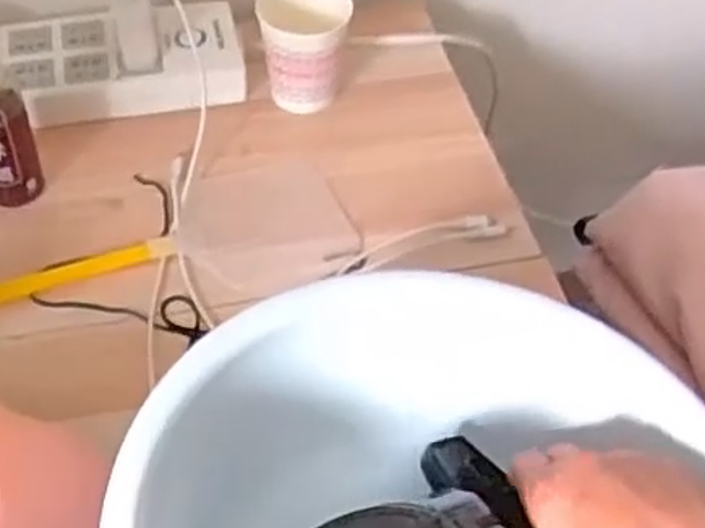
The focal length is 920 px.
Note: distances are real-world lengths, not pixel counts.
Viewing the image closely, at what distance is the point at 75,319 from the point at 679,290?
1.545ft

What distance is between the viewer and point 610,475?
426 millimetres

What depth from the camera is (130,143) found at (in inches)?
27.51

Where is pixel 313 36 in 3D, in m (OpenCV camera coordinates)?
(-0.029, -0.165, 0.669)

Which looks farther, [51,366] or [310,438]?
[51,366]

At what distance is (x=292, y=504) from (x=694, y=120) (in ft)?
2.311

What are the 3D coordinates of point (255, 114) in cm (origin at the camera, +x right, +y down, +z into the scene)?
(-7.8, -11.9, 73.2)

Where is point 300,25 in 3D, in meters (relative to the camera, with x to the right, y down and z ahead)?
(-0.039, -0.175, 0.675)

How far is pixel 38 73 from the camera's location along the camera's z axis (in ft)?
2.292

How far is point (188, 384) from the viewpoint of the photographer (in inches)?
17.21

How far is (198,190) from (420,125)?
185 millimetres

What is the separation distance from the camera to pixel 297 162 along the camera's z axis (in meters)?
0.698

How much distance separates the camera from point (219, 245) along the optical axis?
0.638m

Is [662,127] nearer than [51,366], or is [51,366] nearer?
[51,366]

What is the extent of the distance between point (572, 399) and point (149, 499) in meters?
0.227

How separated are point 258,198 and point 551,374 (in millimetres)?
266

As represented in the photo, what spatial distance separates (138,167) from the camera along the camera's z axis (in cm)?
68.7

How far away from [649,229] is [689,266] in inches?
2.06

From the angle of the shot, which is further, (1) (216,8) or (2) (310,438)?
(1) (216,8)

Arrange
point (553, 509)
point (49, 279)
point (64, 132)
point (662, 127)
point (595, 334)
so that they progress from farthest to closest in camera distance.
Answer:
point (662, 127) → point (64, 132) → point (49, 279) → point (595, 334) → point (553, 509)

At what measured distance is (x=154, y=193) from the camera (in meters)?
0.675

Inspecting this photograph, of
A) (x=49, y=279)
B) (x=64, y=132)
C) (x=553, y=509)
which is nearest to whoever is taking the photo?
(x=553, y=509)

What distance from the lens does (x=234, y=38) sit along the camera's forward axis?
2.445ft
